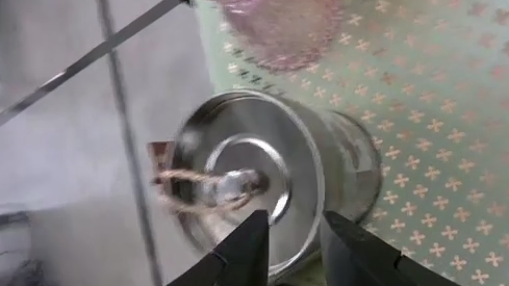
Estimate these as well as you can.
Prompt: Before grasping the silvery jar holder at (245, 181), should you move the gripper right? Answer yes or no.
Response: No.

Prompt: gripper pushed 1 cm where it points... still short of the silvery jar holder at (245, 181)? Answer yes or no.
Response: Yes.

